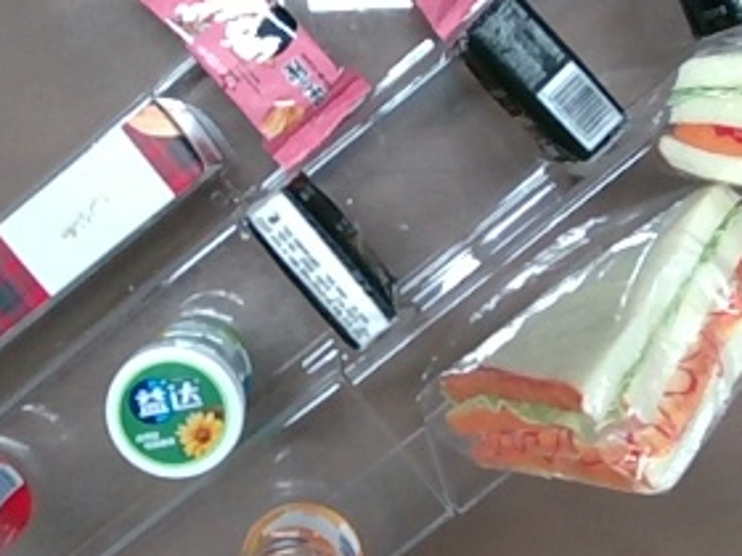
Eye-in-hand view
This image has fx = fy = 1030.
What's the minimum gripper opening that fits around the small dark packet at pixel (x=523, y=64)? A rough figure will do.
3 centimetres
How long is the small dark packet at pixel (x=523, y=64) from one end to the other? A rough figure will do.
7 centimetres
how far away is the sandwich at pixel (x=605, y=387) from the camera in this shot
A rough figure will do.
32 centimetres
